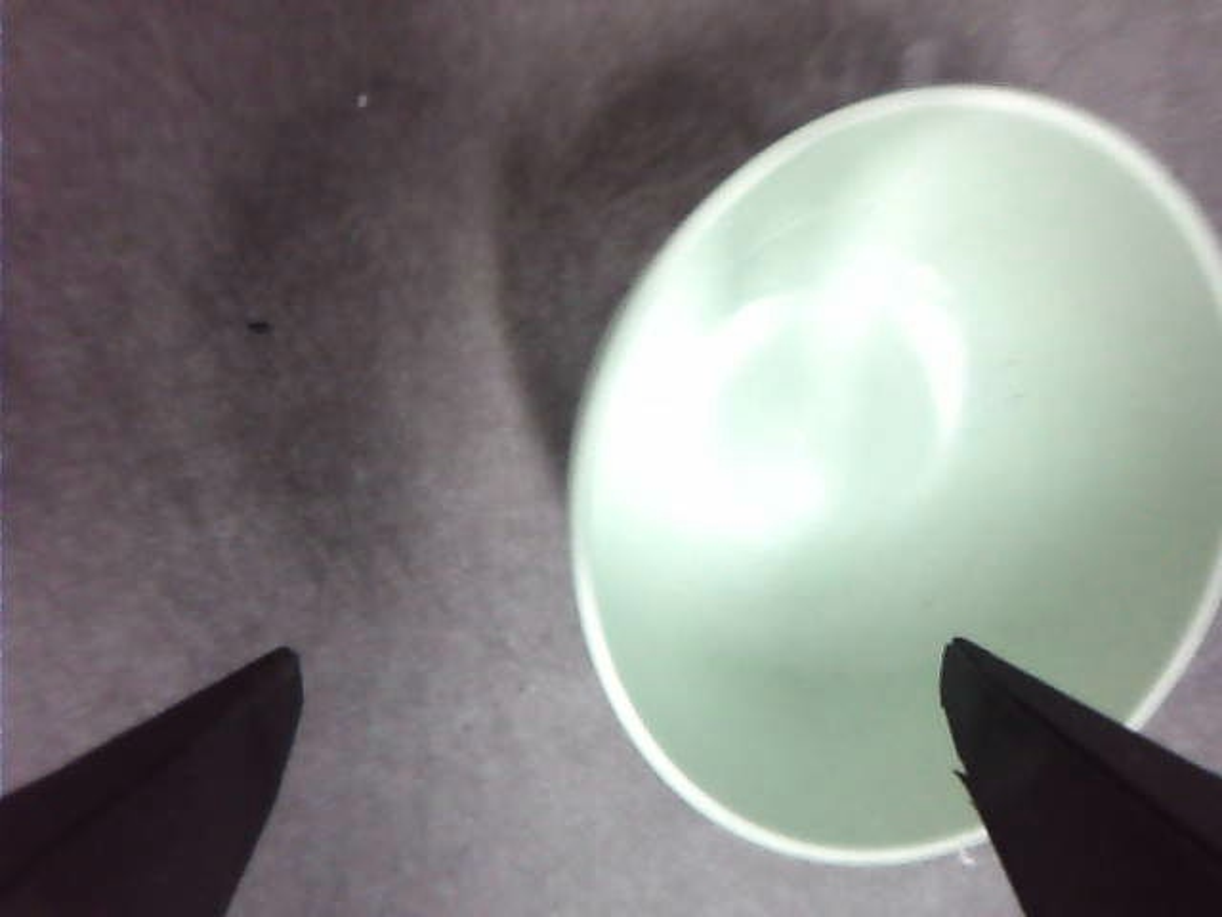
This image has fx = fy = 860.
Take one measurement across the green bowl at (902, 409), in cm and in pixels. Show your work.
True size ≈ 13.2 cm
Edges: (895, 94), (895, 860)
Size in the image = 860 - 94 = 766 px
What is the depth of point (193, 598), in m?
0.17
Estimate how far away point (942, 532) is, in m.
0.20
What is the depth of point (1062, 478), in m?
0.19
